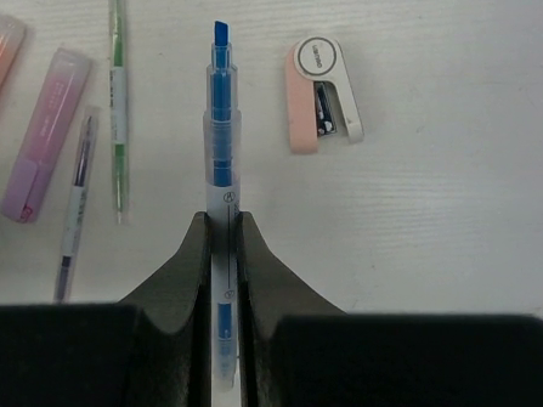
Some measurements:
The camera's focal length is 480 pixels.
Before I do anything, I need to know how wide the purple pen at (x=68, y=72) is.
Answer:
22 mm.
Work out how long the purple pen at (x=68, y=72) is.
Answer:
114 mm.
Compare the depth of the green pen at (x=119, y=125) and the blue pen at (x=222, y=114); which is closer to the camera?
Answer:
The blue pen.
